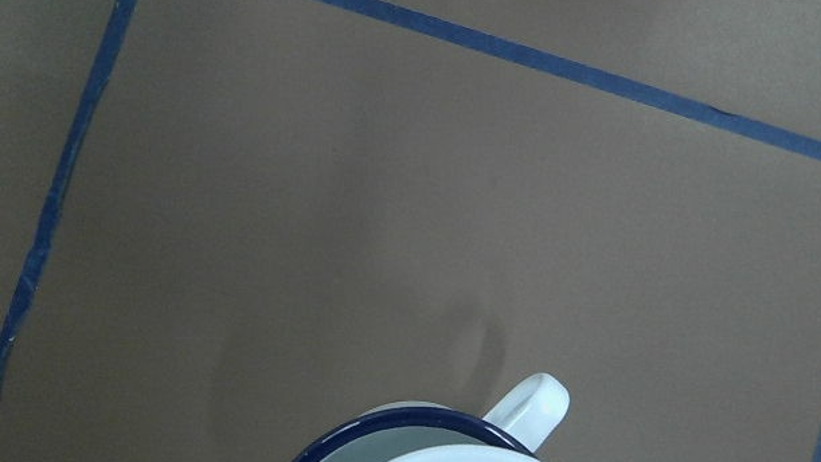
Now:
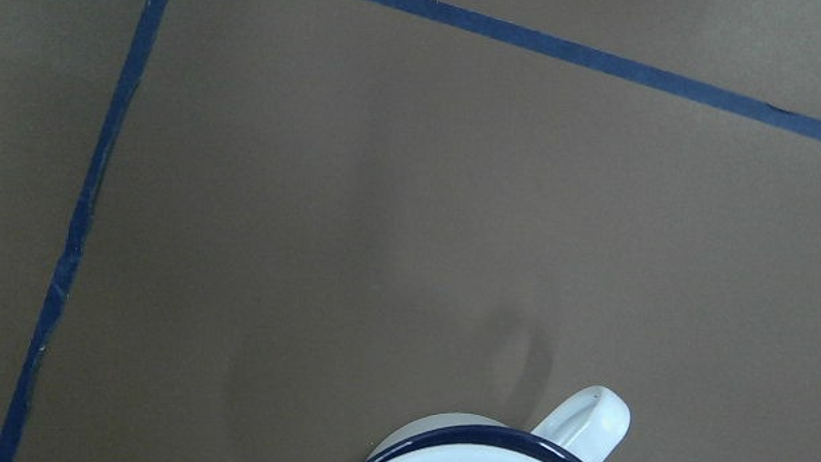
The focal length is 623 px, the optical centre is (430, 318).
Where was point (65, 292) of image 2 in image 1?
[34, 284]
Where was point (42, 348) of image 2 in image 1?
[11, 339]
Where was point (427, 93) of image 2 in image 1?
[387, 93]
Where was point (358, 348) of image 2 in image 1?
[319, 338]
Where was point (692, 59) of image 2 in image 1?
[639, 63]
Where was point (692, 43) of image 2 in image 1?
[639, 48]
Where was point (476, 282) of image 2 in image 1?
[433, 275]
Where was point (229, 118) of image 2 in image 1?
[194, 117]
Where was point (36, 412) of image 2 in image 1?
[6, 401]
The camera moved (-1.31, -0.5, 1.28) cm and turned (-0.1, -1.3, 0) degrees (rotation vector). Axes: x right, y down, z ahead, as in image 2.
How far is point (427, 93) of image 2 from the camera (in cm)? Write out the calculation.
Match in image 1: (387, 93)
Lens distortion: small
With the camera's turn undone = (387, 93) rotated by (0.1, 1.3, 0) degrees = (401, 92)
Parallax in x = 401 - 427 = -26 px
Pixels from centre = 401 - 430 = -29 px
Depth = (focal length * move right - pixels from centre * move ahead) / parallax = (623 * (-1.31) - (-29) * 1.28) / (-26) = (-816.13 - (-37.12)) / (-26) = -779.01 / (-26) = 30.0 cm
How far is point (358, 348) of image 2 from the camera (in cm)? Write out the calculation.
Match in image 1: (319, 338)
Lens distortion: small
With the camera's turn undone = (319, 338) rotated by (0.1, 1.3, 0) degrees = (334, 337)
Parallax in x = 334 - 358 = -24 px
Pixels from centre = 334 - 430 = -96 px
Depth = (focal length * move right - pixels from centre * move ahead) / parallax = (623 * (-1.31) - (-96) * 1.28) / (-24) = (-816.13 - (-122.88)) / (-24) = -693.25 / (-24) = 28.9 cm
